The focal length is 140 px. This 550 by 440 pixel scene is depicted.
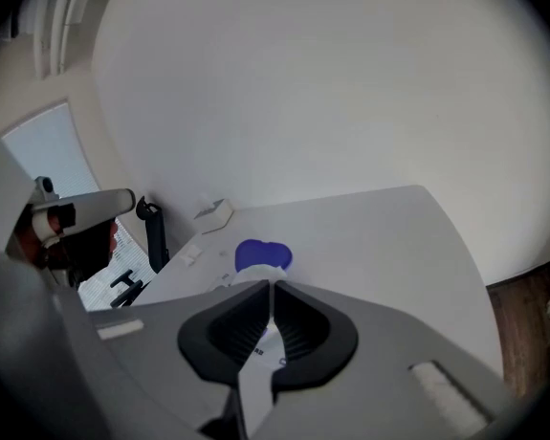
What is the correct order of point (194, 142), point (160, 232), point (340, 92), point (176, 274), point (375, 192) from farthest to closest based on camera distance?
1. point (160, 232)
2. point (194, 142)
3. point (176, 274)
4. point (375, 192)
5. point (340, 92)

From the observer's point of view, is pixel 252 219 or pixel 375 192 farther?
pixel 252 219

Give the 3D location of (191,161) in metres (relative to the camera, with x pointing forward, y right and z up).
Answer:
(0.513, -0.342, 0.237)

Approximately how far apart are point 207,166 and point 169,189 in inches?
15.79

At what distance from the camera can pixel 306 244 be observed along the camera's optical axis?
0.304 meters

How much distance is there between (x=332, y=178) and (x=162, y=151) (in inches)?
29.42

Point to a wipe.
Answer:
(254, 273)

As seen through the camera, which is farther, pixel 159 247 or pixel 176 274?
pixel 159 247

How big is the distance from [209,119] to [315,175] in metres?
0.379

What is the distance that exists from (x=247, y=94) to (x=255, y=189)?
0.978 ft

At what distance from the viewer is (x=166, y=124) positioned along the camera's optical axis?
1.426 ft

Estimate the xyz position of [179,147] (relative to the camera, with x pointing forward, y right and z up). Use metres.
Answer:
(0.490, -0.398, 0.294)

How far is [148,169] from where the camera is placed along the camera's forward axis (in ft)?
2.236

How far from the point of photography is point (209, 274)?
0.334 meters

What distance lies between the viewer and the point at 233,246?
396 mm

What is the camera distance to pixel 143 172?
0.728 m

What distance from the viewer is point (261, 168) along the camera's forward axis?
1.415 feet

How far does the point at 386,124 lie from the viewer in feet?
0.758
